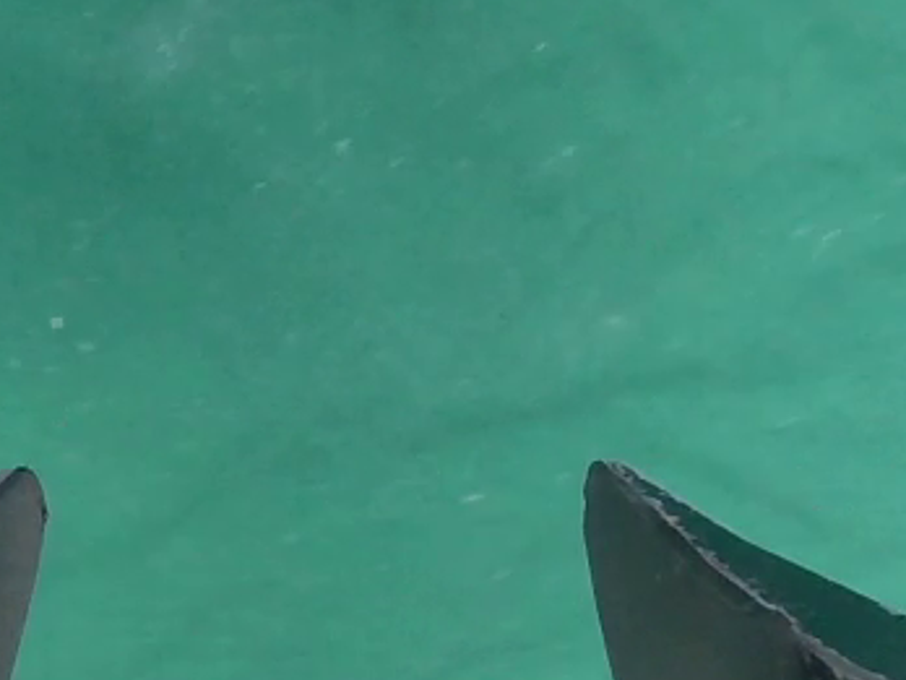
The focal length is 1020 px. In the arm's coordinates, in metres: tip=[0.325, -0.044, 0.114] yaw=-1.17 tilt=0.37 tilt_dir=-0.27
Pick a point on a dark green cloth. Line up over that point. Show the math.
Dark green cloth: pixel (305, 118)
Going straight down, the gripper lands at: (227, 198)
Error right in the image ≈ 0.018 m
Error up in the image ≈ 0.017 m
Image right, in the arm's axes = (cos(yaw), sin(yaw)) = (cos(-1.17), sin(-1.17)) = (0.390, -0.921)
Image up, in the arm's axes = (-sin(yaw), cos(yaw)) = (0.921, 0.390)
Move = error right × image right + error up × image up = 0.018 × (0.390, -0.921) + 0.017 × (0.921, 0.390) = (0.023, -0.010) m
New position = tip + move = (0.325, -0.044) + (0.023, -0.010) = (0.348, -0.054) m
Length of the move = √(0.023² + (-0.010)²) = 0.025 m
Lined up already (within 0.02 m)? 0.025 ≥ 0.02, so no
